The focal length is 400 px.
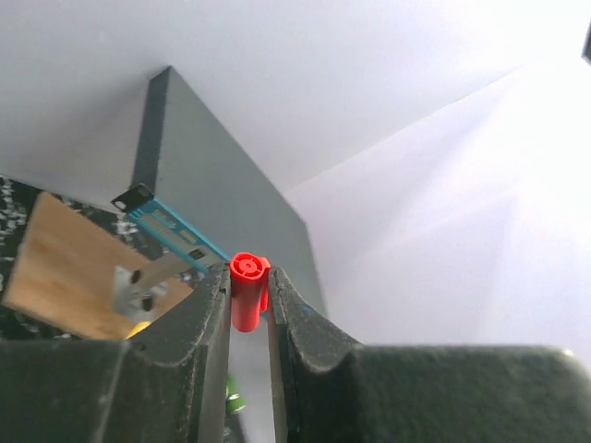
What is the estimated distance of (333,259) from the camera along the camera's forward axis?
0.929 meters

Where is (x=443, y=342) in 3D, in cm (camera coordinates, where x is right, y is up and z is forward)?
(28.7, -23.8, 80.8)

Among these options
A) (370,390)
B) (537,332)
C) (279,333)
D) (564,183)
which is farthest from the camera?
(564,183)

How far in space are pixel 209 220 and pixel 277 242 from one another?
21.0 centimetres

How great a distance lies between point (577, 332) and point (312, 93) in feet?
2.056

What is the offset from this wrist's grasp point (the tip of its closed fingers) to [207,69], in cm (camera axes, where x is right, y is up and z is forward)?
(-11.6, 24.9, 44.7)

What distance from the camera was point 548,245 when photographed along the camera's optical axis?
78.7 cm

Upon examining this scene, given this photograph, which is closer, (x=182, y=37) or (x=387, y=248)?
(x=182, y=37)

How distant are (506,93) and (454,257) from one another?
37.2cm

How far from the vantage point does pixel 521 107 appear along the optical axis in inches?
34.52

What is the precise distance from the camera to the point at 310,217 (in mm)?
976

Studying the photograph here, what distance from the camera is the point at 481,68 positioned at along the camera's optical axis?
0.875m

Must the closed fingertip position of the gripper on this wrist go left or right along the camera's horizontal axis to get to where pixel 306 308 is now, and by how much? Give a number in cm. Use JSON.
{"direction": "right", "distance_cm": 2.0}

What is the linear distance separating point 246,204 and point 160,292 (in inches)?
9.76

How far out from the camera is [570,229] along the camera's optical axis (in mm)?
782

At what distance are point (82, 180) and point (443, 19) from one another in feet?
2.271

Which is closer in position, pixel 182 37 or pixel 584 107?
pixel 182 37

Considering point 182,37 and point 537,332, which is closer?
point 182,37

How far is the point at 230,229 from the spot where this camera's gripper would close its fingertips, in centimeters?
37.4

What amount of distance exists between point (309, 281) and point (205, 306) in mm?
634

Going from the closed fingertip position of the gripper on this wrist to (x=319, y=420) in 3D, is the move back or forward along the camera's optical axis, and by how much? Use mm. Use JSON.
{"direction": "back", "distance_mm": 101}

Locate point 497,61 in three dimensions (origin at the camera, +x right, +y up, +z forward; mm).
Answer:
(415, 332, 870)

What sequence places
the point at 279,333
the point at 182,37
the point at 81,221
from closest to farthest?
the point at 279,333 < the point at 182,37 < the point at 81,221

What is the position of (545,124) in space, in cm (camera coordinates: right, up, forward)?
(49.8, 19.5, 85.1)

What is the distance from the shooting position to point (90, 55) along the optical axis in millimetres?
493

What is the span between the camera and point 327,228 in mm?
954

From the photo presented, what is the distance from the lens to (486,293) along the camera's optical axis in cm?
80.3
